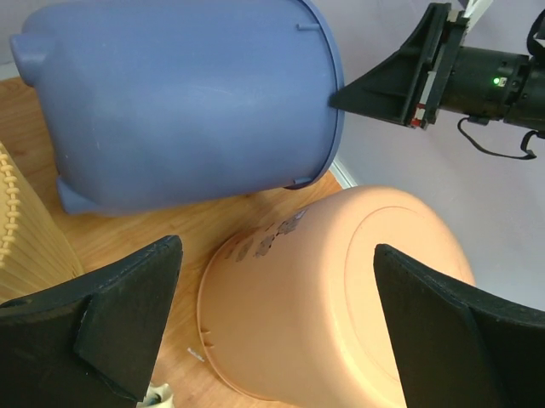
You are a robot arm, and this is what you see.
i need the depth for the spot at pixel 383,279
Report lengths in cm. 13.6
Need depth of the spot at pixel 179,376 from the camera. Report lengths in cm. 39.4
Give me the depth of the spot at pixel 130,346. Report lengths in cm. 10.2
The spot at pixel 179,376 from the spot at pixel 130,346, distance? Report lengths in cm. 34.0
